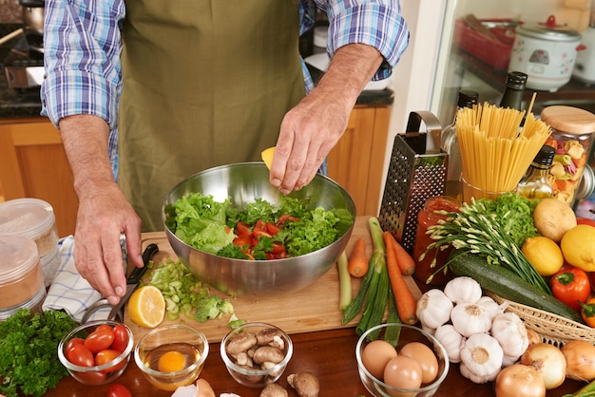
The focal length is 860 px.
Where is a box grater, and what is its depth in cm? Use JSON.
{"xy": [412, 176], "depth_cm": 133.4}
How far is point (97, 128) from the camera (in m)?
1.340
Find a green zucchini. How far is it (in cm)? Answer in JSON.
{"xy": [508, 285], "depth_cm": 120.1}
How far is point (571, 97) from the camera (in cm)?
181.0
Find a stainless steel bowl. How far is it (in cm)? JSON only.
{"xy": [259, 271], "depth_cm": 119.9}
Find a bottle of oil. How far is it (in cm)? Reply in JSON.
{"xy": [454, 144], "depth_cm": 144.1}
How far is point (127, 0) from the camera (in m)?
1.488
